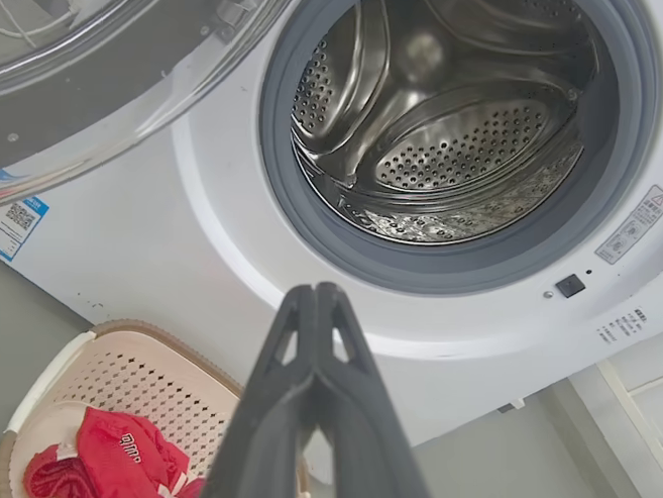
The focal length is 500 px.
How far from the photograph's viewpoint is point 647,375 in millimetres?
1649

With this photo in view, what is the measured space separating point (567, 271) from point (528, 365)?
119 mm

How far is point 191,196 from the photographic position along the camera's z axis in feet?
1.616

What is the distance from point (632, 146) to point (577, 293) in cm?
15.8

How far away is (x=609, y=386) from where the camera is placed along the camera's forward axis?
5.573ft

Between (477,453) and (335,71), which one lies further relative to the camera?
(477,453)

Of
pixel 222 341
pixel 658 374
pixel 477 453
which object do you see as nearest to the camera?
pixel 222 341

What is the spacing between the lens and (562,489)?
139.3 centimetres

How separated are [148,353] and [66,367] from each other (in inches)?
4.60

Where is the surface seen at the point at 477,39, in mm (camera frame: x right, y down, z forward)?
(207, -298, 718)

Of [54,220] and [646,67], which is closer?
[646,67]

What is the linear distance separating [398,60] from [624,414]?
59.94 inches

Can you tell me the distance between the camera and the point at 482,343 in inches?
22.06

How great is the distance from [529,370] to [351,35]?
0.534 m

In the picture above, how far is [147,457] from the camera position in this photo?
53.6 centimetres

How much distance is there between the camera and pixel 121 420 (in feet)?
1.710

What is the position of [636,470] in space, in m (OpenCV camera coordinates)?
(1.000, 0.727, 1.588)

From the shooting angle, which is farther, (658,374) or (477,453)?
(658,374)

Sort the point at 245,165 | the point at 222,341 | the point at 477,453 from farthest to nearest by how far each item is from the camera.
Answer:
the point at 477,453 → the point at 222,341 → the point at 245,165

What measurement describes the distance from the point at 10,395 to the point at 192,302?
21.5 cm

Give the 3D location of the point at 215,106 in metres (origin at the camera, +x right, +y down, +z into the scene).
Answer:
(-0.107, -0.130, 0.457)

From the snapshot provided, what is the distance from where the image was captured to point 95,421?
1.634 ft

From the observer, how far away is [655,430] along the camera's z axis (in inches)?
61.47
